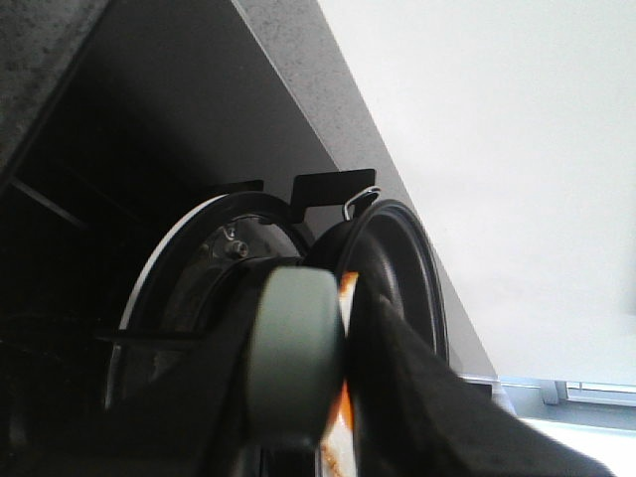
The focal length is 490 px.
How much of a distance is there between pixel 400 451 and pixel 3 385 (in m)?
0.137

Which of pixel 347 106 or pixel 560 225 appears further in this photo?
pixel 560 225

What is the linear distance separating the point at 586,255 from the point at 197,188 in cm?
55.5

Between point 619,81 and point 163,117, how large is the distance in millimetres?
349

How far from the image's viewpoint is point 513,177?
0.514 m

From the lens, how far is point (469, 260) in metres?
0.701

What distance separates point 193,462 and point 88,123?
16.6 cm

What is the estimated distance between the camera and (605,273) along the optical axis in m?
0.652

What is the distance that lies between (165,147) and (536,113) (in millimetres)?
337

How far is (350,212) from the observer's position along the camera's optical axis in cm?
25.6

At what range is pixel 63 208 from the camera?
0.175 m

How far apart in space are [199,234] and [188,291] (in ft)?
0.084

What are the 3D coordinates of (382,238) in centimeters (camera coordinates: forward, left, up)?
(25.9, -3.4, -1.2)

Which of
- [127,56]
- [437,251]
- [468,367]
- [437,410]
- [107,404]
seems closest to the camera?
[437,410]

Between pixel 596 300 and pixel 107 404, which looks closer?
pixel 107 404

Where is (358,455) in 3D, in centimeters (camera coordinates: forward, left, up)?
(10.1, -0.8, -4.9)

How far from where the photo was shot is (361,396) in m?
0.099

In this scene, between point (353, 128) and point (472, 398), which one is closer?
point (472, 398)

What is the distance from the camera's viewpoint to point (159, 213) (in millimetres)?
217

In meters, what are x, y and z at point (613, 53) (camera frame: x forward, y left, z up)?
(0.362, -0.217, 0.120)

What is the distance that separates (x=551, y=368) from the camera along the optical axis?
1.043 metres

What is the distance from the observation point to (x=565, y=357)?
3.158ft

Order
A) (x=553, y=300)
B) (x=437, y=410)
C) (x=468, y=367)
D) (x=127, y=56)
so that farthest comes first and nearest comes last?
(x=468, y=367), (x=553, y=300), (x=127, y=56), (x=437, y=410)
